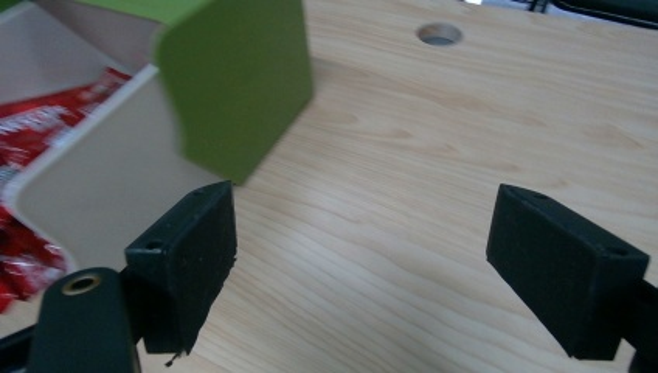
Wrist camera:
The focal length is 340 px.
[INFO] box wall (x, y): (109, 170)
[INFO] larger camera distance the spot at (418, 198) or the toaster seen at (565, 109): Toaster not visible
